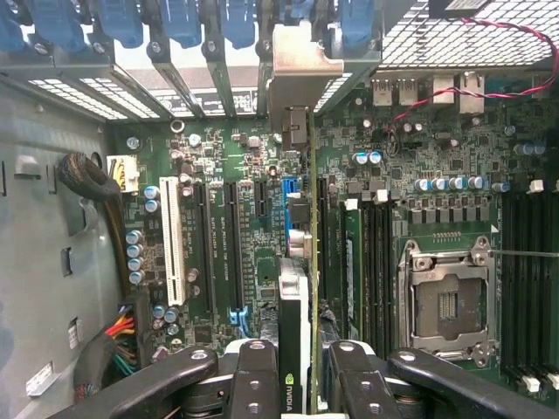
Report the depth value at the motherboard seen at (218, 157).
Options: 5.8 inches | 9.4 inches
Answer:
9.4 inches
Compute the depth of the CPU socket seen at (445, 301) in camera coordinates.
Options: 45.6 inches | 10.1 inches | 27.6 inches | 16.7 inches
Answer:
10.1 inches
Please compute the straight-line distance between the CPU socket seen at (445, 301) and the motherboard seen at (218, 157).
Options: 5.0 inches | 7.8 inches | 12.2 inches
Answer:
7.8 inches
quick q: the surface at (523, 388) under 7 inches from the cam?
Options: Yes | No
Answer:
No
